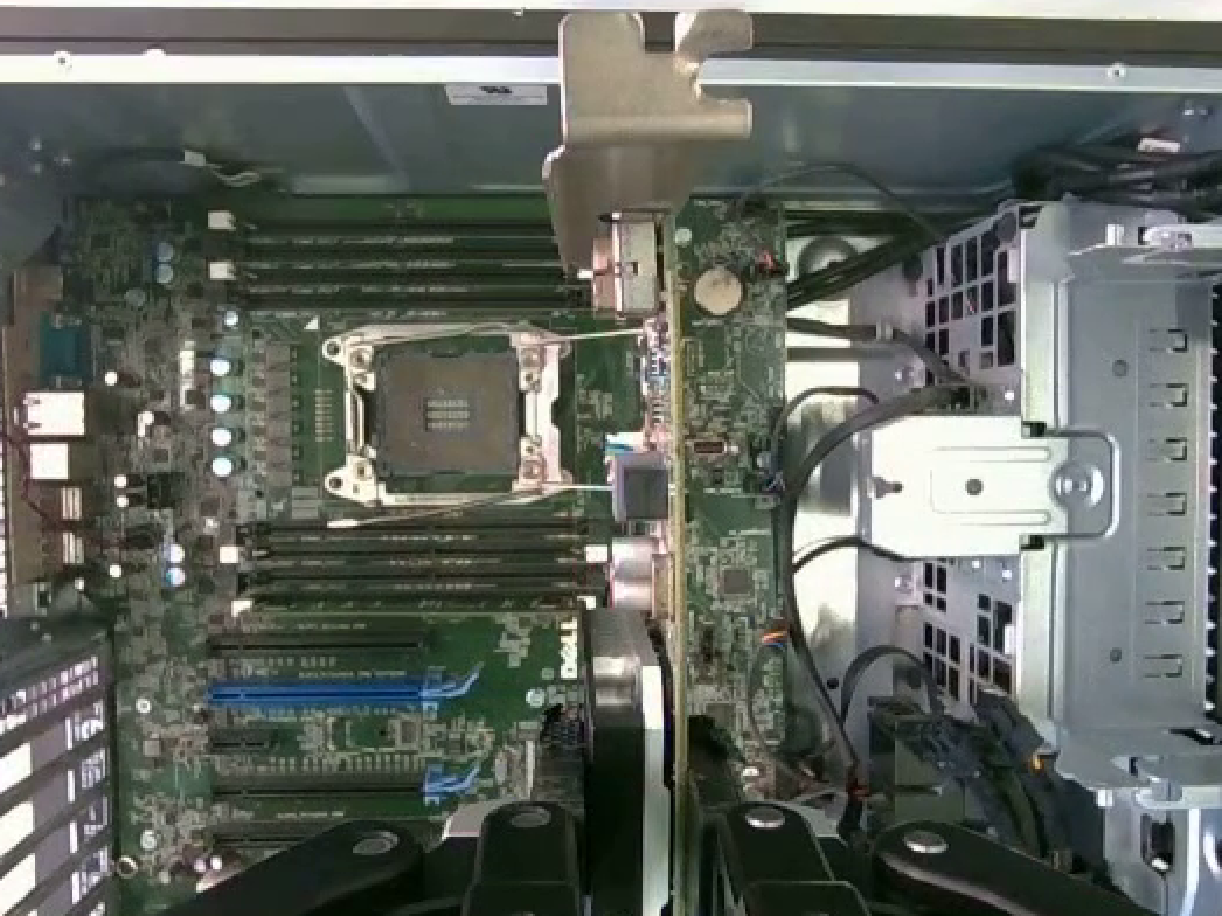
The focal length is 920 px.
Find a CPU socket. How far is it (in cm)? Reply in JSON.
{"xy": [447, 400], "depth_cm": 38.4}
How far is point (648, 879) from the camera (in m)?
0.13
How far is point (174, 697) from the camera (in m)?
0.39
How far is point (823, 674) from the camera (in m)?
0.41
